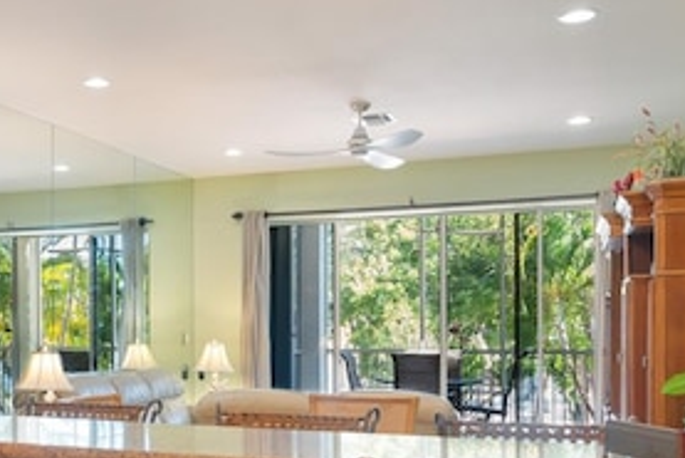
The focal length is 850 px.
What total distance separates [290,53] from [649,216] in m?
1.92

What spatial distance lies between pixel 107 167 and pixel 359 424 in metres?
3.88

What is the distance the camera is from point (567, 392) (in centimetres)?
734

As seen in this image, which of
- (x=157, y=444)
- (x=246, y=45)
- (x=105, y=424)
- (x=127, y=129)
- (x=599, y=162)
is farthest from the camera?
(x=599, y=162)

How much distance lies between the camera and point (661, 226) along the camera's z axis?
3992 mm

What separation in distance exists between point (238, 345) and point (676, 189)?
451cm

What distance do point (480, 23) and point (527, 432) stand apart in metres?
1.81

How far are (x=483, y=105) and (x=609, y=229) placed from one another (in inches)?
41.5

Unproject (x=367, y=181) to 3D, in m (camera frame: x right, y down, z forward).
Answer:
(0.17, -0.39, 7.58)

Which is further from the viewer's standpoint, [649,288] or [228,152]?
[228,152]

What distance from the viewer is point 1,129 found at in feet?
16.8

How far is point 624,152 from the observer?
6928mm

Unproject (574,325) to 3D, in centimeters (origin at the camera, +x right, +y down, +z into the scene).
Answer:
(182, 81, 732)

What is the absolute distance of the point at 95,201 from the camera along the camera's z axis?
640 centimetres

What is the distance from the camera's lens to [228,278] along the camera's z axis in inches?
306

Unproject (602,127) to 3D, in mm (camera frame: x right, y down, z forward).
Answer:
(1726, -665, 6453)

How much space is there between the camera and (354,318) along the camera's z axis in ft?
25.6

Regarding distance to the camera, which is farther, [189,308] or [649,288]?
[189,308]

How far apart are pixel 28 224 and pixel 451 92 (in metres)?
2.81

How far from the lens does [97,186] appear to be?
6448mm

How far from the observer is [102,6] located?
11.8 ft

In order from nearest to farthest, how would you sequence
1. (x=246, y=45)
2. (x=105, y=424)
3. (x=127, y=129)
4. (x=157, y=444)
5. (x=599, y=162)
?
1. (x=157, y=444)
2. (x=105, y=424)
3. (x=246, y=45)
4. (x=127, y=129)
5. (x=599, y=162)

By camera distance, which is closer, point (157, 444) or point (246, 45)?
point (157, 444)
